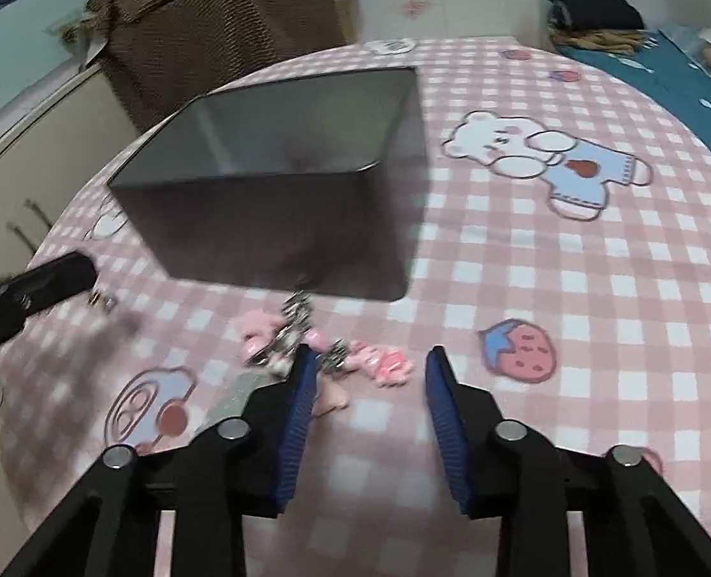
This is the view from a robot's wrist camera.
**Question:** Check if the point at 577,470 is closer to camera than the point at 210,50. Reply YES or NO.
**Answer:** YES

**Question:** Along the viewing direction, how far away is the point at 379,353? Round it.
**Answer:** 6 inches

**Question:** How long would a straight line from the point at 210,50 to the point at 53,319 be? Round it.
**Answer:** 29 inches

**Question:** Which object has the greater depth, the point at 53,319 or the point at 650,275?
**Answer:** the point at 53,319

